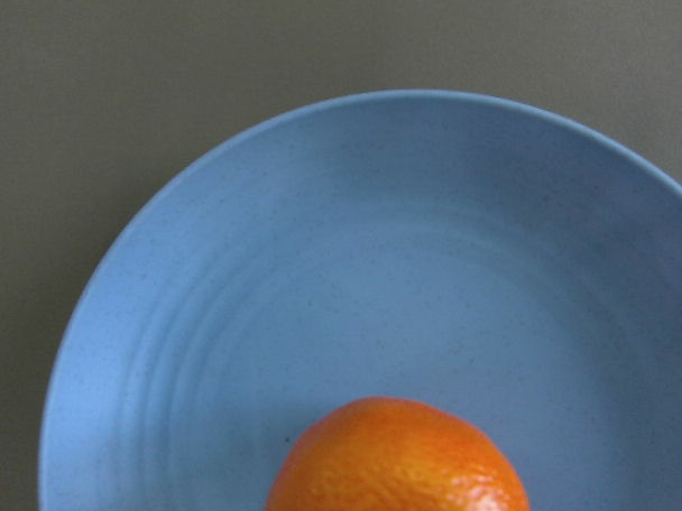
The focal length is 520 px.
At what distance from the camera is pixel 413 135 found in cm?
16.2

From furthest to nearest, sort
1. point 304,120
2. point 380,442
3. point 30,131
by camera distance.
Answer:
point 30,131 → point 304,120 → point 380,442

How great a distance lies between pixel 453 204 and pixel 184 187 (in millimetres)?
88

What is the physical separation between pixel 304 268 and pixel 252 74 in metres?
0.080

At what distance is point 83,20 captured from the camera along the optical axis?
8.56 inches

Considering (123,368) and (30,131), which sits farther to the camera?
(30,131)

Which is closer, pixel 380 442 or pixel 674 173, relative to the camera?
pixel 380 442

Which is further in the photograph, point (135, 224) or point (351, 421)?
point (135, 224)

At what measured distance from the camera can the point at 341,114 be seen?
0.159 meters

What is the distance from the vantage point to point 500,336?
0.563 feet

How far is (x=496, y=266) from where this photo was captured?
0.174 meters

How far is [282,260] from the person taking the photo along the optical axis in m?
0.184

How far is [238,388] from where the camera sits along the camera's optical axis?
18.4 cm

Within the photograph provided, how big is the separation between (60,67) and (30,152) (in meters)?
0.038

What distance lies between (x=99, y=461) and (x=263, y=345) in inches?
2.55

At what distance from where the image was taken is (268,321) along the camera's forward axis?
0.608 feet

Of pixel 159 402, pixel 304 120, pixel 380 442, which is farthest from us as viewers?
pixel 159 402

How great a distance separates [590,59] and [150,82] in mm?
166

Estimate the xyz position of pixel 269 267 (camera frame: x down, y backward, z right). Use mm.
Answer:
(4, -184, -25)

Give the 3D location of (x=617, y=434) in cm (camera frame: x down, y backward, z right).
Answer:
(5.7, -16.3, 8.7)

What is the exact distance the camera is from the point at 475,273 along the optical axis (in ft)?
0.575

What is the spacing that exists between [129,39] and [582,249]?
7.52 inches

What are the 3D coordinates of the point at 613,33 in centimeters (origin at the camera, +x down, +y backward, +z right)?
(-7.8, -18.1, 9.5)
